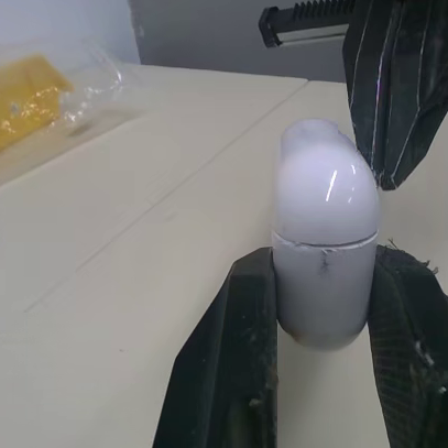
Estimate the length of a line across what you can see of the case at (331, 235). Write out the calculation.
True span ≈ 1.9 cm
Opposite edges: (272, 231), (376, 238)
Span in pixels = sqrt((376 - 272)^2 + (238 - 231)^2) = 104 px
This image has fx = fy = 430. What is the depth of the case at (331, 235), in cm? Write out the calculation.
Distance from the camera = focal length * true span / span in pixels = 430 * 1.9 / 104 = 7.9 cm
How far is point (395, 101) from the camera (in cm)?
10.3
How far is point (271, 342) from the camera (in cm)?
6.5
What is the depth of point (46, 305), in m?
0.253
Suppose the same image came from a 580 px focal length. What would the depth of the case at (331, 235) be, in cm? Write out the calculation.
Distance from the camera = focal length * true span / span in pixels = 580 * 1.9 / 104 = 10.6 cm
